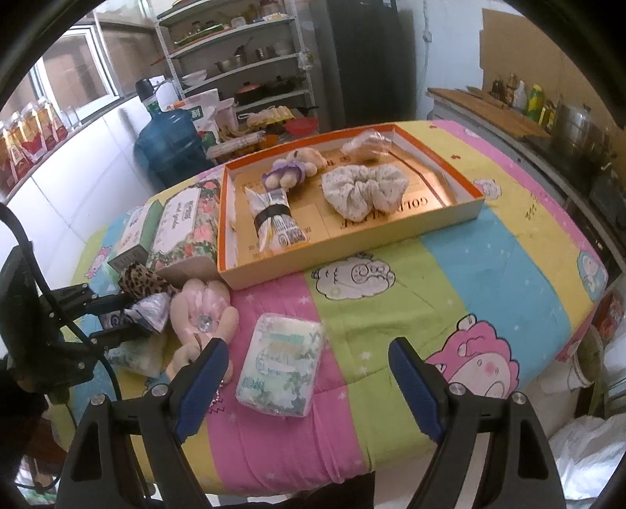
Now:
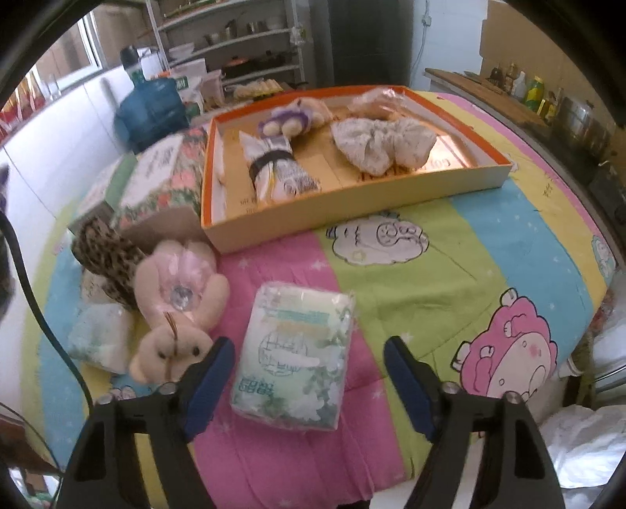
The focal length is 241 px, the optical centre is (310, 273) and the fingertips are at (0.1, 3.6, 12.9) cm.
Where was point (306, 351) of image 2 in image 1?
[287, 361]
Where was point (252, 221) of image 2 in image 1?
[256, 267]
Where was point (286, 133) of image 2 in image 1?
[283, 186]
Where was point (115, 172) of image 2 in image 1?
[146, 218]
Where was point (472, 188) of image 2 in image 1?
[444, 224]
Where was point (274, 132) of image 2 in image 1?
[274, 185]
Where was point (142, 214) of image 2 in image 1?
[172, 260]
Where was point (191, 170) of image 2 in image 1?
[208, 224]
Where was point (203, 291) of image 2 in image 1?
[220, 318]
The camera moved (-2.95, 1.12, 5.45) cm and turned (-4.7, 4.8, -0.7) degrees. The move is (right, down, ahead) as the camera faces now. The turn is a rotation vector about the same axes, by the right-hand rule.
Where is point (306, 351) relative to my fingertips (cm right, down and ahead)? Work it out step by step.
Match in image 1: (287, 361)
Lens distortion: small
Without the rotation = (287, 361) rotated by (4.7, -4.8, 0.7) degrees = (266, 340)
Disparity in x = 266 − 306 = -40 px
Pixels from centre = 266 − 310 = -44 px
Depth = (focal length × move right − pixels from centre × move ahead) / disparity = (241 × (-2.95) − (-44) × 5.45) / (-40) = (-710.95 − (-239.8)) / (-40) = -471.15 / (-40) = 11.8 cm
Right of the camera = (x − centre x) × depth / focal length = (306 − 310) × 11.8 / 241 = -0.2 cm
Down from the camera = (y − centre y) × depth / focal length = (351 − 273) × 11.8 / 241 = 3.8 cm
Offset = (right, down, depth) − fingertips = (-0.2, 3.8, 11.8) − (0.1, 3.6, 12.9) = (-0.3, 0.2, -1.1) cm
Is that point where the fingertips would close? yes
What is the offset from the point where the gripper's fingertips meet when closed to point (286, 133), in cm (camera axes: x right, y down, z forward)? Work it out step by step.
Match in image 1: (283, 186)
Lens distortion: too large to triangulate
Depth ≈ 21.0 cm
Right of the camera ≈ -2.4 cm
Down from the camera ≈ -14.0 cm
Offset = (right, down, depth) − fingertips = (-2.4, -14.0, 21.0) − (0.1, 3.6, 12.9) = (-2.5, -17.6, 8.1) cm
Is that point where the fingertips would close? no
